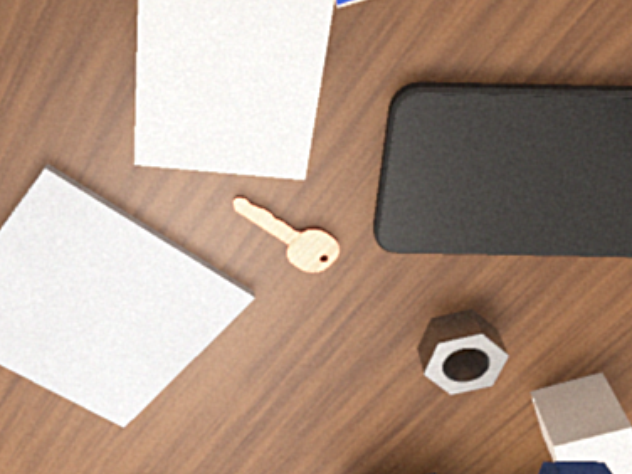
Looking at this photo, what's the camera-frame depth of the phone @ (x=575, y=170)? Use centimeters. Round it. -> 30 cm.
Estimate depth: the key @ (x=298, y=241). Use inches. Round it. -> 12 in.
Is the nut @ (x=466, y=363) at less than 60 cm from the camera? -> Yes.
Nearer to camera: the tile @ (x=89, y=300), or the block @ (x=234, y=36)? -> The block.
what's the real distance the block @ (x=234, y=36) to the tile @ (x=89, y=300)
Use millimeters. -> 150 mm.
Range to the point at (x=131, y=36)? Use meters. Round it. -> 0.26 m.
